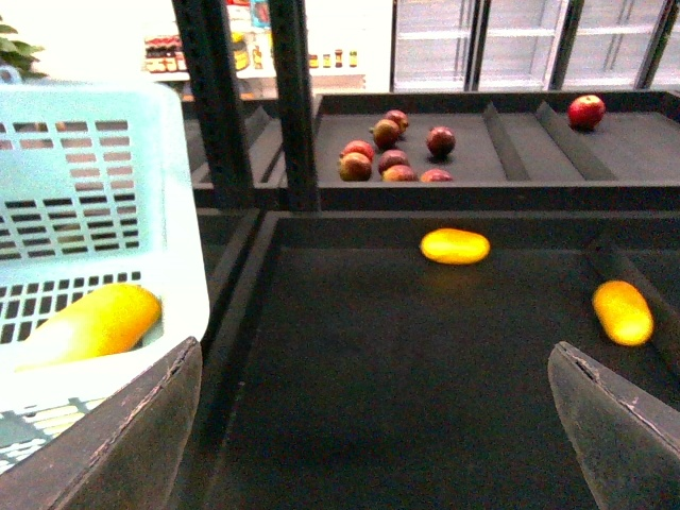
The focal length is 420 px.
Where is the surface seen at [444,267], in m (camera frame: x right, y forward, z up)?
(0.194, 0.790, -0.013)

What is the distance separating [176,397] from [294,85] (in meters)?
0.607

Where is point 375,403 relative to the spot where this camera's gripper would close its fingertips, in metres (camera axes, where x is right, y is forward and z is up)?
(0.038, 0.450, -0.164)

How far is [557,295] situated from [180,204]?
0.644 m

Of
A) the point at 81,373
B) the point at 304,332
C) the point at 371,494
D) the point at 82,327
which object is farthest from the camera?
the point at 304,332

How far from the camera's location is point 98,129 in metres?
0.367

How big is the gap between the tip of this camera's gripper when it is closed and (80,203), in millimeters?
408

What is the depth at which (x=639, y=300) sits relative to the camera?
61.5cm

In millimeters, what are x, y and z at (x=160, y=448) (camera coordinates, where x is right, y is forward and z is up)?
(-35, 81, -36)

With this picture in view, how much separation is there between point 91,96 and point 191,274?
213mm

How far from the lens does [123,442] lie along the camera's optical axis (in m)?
0.069

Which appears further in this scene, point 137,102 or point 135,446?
point 137,102

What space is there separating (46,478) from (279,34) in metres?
0.600

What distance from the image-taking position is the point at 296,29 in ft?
1.885

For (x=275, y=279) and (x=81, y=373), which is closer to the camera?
(x=81, y=373)

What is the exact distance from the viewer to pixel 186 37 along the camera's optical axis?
45.7cm

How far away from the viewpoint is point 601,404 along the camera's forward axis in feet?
0.265

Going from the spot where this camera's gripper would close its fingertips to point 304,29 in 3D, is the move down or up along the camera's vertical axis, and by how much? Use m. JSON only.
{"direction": "up", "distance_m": 0.350}

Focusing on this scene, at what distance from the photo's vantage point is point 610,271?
722mm

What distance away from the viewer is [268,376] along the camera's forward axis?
0.571m

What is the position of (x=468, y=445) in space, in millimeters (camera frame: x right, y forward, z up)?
(149, 490, -216)

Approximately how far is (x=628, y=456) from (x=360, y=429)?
475 millimetres

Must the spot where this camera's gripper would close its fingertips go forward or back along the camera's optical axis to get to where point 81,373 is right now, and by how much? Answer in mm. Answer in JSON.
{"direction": "forward", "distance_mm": 94}

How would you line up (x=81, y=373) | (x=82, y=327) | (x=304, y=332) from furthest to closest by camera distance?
(x=304, y=332), (x=82, y=327), (x=81, y=373)

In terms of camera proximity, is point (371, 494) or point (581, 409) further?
point (371, 494)

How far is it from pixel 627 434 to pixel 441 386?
20.48 inches

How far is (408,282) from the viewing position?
0.761 meters
